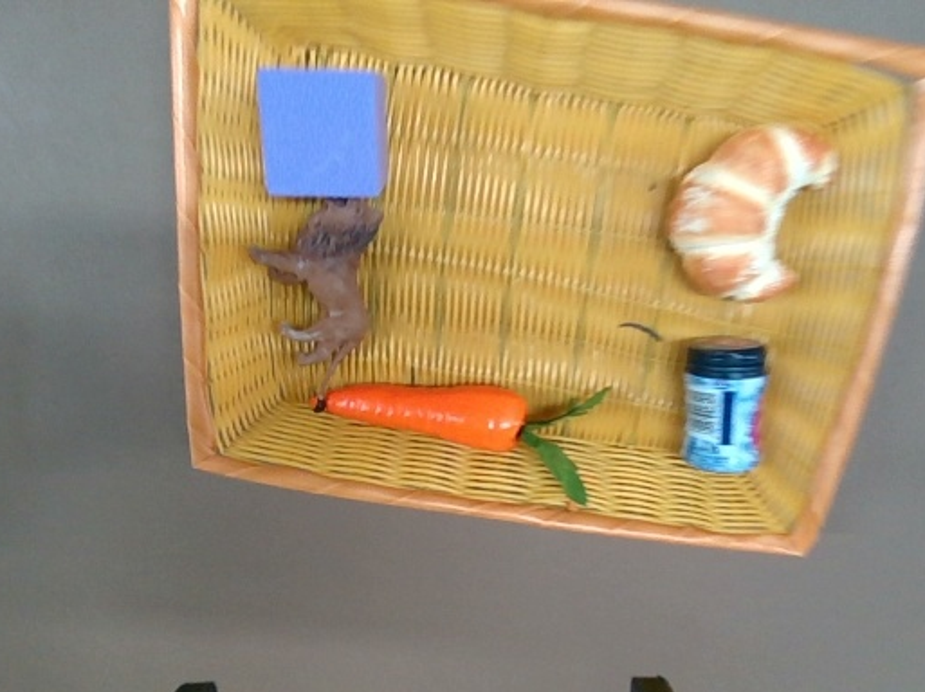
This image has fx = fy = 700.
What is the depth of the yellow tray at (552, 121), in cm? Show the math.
Actual size ≈ 39.6 cm
Opposite edges: (179, 203), (895, 306)
Size in pixels = √((895 - 179)² + (306 - 203)²) = 723 px
Distance from the camera = focal length · actual size / size in pixels = 700 · 39.6 / 723 = 38.3 cm
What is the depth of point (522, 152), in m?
0.419
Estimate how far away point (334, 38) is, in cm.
38.2
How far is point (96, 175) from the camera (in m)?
0.432
